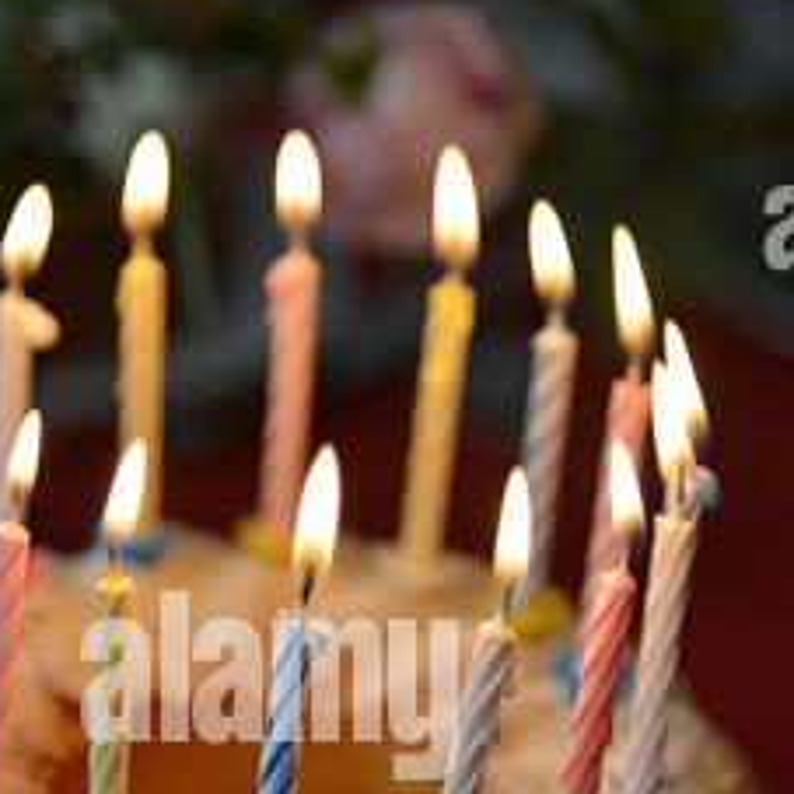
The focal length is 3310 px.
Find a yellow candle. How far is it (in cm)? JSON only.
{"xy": [110, 697], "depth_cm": 49.9}
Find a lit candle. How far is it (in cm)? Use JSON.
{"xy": [288, 711], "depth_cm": 49.0}
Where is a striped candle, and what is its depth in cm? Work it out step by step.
Position in the image: (442, 369)
Edges: (417, 575), (459, 152)
Apparent size = √((459 − 417)² + (575 − 152)²) = 425 px
Real size ≈ 7.8 cm
Distance = focal length × real size / apparent size = 3310 × 7.8 / 425 = 60.7 cm
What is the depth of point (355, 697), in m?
0.595
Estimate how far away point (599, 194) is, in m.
0.743
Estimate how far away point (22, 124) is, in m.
0.671
